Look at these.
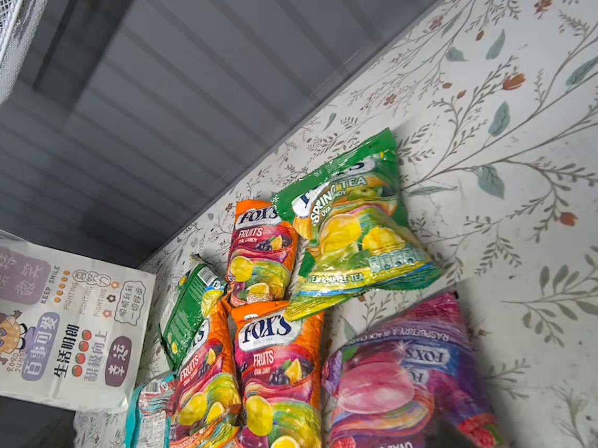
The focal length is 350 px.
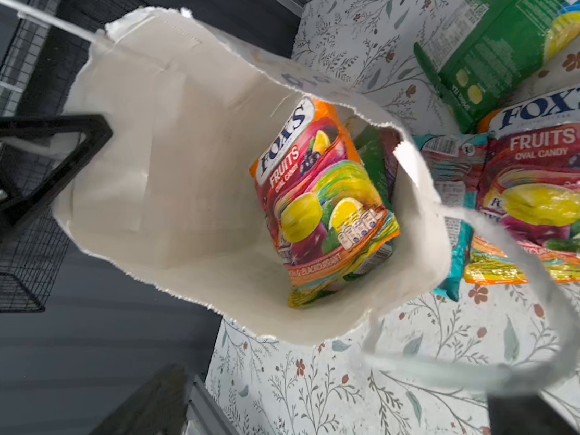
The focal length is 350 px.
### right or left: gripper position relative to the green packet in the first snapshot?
right

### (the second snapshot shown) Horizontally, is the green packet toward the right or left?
right

